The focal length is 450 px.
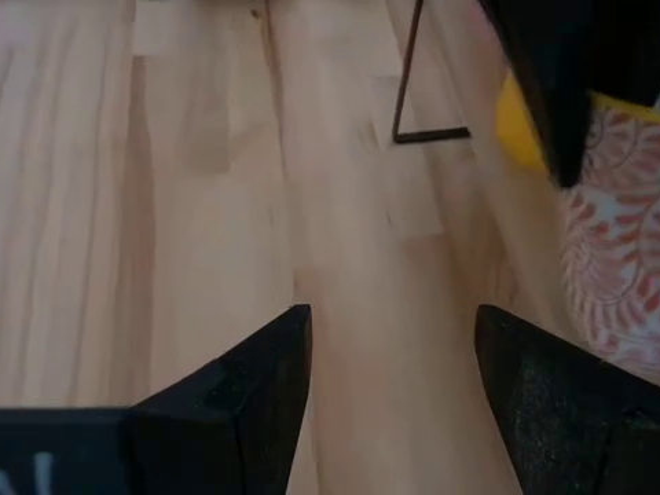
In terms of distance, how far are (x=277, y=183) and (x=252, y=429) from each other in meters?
0.356

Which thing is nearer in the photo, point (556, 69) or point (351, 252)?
point (556, 69)

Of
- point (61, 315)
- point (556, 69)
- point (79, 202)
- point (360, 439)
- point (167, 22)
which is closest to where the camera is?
point (556, 69)

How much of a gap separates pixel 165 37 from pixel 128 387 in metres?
0.361

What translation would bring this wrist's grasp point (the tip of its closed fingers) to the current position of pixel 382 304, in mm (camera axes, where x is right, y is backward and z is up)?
(26, -252, -26)

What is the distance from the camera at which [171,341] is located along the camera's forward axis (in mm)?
342

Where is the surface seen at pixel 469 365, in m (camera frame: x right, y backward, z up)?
(0.110, -0.341, -0.092)

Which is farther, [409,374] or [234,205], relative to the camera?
[234,205]

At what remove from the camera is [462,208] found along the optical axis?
40.3cm

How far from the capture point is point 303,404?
0.324 ft

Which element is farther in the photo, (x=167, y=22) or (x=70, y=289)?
(x=167, y=22)

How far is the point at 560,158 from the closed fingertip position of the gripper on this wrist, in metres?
0.067

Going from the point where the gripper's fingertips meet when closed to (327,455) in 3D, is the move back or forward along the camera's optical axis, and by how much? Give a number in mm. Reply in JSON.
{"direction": "forward", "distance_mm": 203}

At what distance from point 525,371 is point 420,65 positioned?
464 mm

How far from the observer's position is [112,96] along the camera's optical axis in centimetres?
44.7

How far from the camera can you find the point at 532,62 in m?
0.103

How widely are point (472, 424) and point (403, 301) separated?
106 mm

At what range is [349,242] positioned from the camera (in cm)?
38.4

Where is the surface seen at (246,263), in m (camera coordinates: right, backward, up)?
(-0.068, -0.373, -0.013)

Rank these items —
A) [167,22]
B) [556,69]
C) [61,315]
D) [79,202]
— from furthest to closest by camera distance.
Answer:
[167,22]
[79,202]
[61,315]
[556,69]

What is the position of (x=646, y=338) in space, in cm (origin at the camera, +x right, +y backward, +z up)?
(11.2, -14.8, -3.2)

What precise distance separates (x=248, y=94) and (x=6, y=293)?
0.887ft

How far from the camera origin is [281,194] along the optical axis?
0.403m

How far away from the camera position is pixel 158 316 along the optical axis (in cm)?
35.0

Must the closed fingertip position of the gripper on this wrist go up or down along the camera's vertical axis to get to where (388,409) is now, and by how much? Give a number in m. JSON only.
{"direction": "down", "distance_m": 0.099}

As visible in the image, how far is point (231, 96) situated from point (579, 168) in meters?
0.390

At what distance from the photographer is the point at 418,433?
1.046 ft
